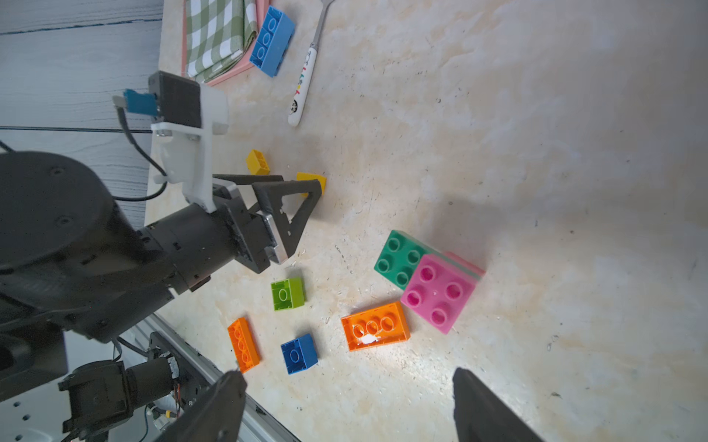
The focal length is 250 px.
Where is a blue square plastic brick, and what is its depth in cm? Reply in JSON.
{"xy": [298, 350], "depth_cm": 27.9}
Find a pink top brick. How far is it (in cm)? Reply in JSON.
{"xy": [438, 290], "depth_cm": 15.8}
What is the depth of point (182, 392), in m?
0.391
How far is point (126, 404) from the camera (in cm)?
35.7
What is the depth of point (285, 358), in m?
0.283
